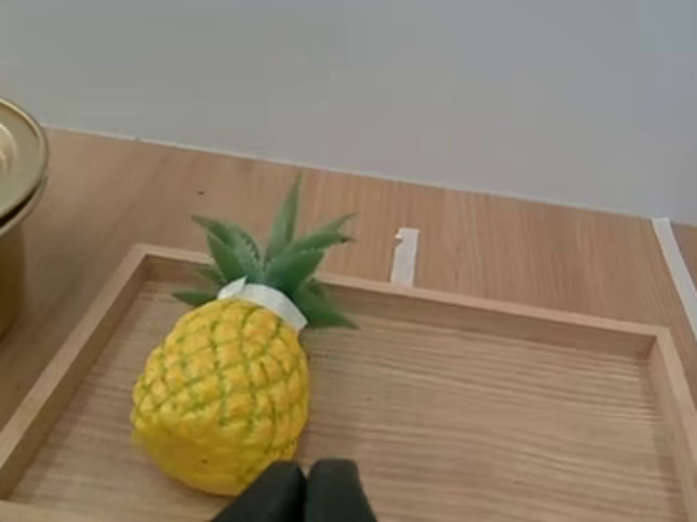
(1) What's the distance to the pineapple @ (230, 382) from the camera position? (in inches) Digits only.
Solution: 9
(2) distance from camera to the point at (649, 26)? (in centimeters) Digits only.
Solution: 42
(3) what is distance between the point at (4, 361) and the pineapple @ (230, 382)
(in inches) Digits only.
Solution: 6
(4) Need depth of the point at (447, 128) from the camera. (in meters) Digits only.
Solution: 0.48
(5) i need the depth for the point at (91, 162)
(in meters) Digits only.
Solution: 0.48
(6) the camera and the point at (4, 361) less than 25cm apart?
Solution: no
